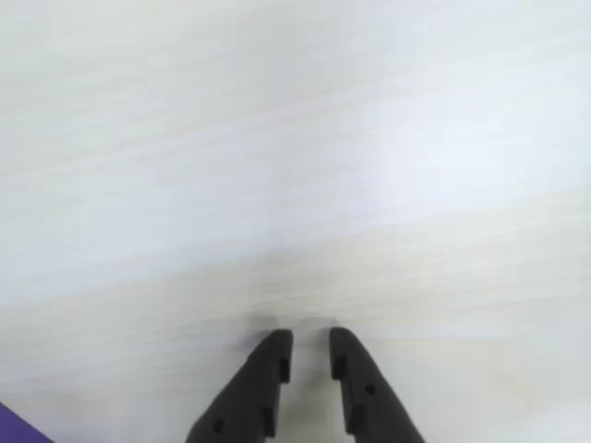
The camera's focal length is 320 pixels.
Operator: please estimate depth for pixel [559, 224]
A) 0.116 m
B) 0.058 m
Robot: A)
Operator: What's the camera's distance to pixel [393, 267]?
A) 0.078 m
B) 0.122 m
Robot: B)
Operator: What's the straight distance from pixel [66, 377] over to pixel [219, 42]?
A) 0.151 m
B) 0.085 m
C) 0.027 m
D) 0.048 m
Robot: A)
Operator: the depth at pixel [66, 377]?
A) 0.223 m
B) 0.364 m
C) 0.136 m
Robot: C)
Operator: In the actual world, pixel [343, 119] is how far from pixel [565, 142]?
A) 0.081 m
B) 0.147 m
C) 0.044 m
Robot: A)
Operator: Pixel [343, 119] closer than 0.06 m to the lens?
A) No
B) Yes
Robot: A)
Operator: How far is pixel [385, 157] from where the picture was taken?
A) 0.194 m
B) 0.121 m
Robot: B)
